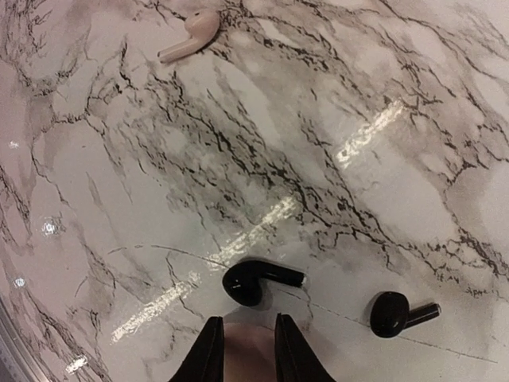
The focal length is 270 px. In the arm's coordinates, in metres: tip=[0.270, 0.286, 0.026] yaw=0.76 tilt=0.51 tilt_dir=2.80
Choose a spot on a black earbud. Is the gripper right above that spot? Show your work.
Black earbud: pixel (241, 280)
Spot straight below the gripper: (259, 311)
Error right in the image ≈ -0.005 m
Error up in the image ≈ 0.018 m
Image right, in the arm's axes = (cos(yaw), sin(yaw)) = (cos(0.76), sin(0.76)) = (0.725, 0.689)
Image up, in the arm's axes = (-sin(yaw), cos(yaw)) = (-0.689, 0.725)
Move = error right × image right + error up × image up = -0.005 × (0.725, 0.689) + 0.018 × (-0.689, 0.725) = (-0.016, 0.010) m
New position = tip + move = (0.270, 0.286) + (-0.016, 0.010) = (0.254, 0.296) m
Length of the move = √((-0.016)² + 0.010²) = 0.019 m
Lined up (within 0.02 m)? 0.019 < 0.02, so yes
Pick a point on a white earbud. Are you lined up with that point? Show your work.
White earbud: pixel (202, 25)
Spot straight below the gripper: (259, 311)
Error right in the image ≈ -0.019 m
Error up in the image ≈ 0.120 m
Image right, in the arm's axes = (cos(yaw), sin(yaw)) = (cos(0.76), sin(0.76)) = (0.725, 0.689)
Image up, in the arm's axes = (-sin(yaw), cos(yaw)) = (-0.689, 0.725)
Move = error right × image right + error up × image up = -0.019 × (0.725, 0.689) + 0.120 × (-0.689, 0.725) = (-0.096, 0.074) m
New position = tip + move = (0.270, 0.286) + (-0.096, 0.074) = (0.174, 0.360) m
Length of the move = √((-0.096)² + 0.074²) = 0.121 m
Lined up (within 0.02 m)? 0.121 ≥ 0.02, so no
